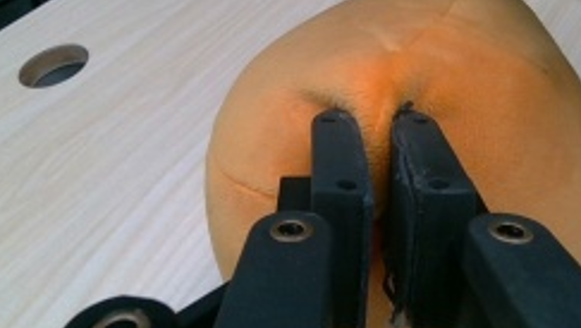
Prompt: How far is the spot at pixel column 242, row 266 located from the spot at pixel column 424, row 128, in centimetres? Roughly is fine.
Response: 5 cm

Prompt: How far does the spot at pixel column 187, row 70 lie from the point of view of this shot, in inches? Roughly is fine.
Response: 14 in

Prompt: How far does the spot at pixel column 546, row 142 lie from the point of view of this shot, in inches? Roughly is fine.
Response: 5 in

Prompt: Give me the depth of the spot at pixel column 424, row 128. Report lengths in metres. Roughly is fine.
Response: 0.10 m

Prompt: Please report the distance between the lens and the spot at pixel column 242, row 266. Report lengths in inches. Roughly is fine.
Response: 3 in

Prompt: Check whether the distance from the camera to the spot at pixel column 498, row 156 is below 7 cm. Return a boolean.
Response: false

